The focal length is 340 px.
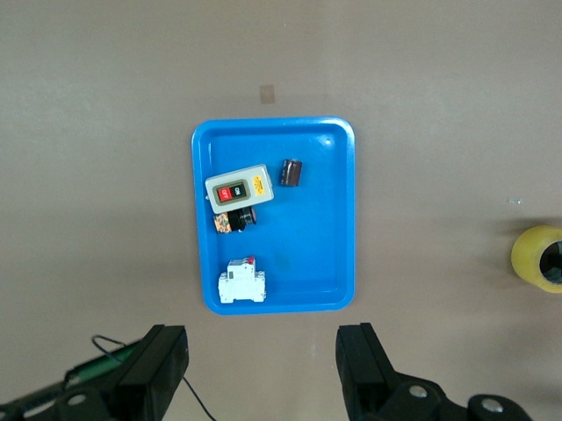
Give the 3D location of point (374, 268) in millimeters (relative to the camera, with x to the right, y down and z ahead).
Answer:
(166, 100, 623)

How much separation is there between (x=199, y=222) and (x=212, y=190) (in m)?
0.067

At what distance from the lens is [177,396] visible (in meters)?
0.660

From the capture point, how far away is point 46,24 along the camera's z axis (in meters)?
0.536

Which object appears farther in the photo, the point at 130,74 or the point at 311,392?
the point at 311,392

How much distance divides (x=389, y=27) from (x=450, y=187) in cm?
28.8

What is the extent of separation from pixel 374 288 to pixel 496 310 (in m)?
0.244

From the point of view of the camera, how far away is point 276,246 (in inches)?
23.97

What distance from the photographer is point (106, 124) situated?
56.5 centimetres

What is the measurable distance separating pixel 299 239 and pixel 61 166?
42.8 centimetres

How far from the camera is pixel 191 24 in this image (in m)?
0.541

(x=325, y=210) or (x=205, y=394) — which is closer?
(x=325, y=210)

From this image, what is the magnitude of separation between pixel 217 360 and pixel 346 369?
556 millimetres

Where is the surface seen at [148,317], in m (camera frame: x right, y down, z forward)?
(-0.250, 0.192, 0.628)

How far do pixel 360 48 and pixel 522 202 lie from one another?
39.7cm

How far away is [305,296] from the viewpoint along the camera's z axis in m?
0.614

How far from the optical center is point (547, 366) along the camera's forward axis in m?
0.668

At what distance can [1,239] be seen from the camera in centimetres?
59.4

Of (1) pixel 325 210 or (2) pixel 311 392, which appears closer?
(1) pixel 325 210

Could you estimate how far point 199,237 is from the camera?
57.3 centimetres

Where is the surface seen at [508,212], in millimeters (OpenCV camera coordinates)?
(408, -3, 611)
